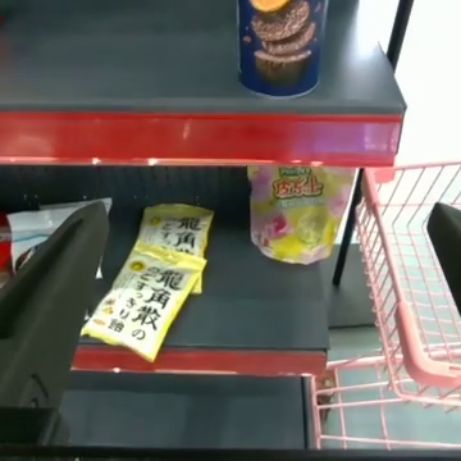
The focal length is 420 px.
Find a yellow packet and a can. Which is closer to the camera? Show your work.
Yellow packet: pixel (137, 309), depth ≈ 65.6 cm
Can: pixel (282, 24), depth ≈ 28.6 cm
Comparison: 28.6 < 65.6
Answer: can
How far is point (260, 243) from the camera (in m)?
0.748
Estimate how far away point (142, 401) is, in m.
0.975
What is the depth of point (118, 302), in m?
0.666
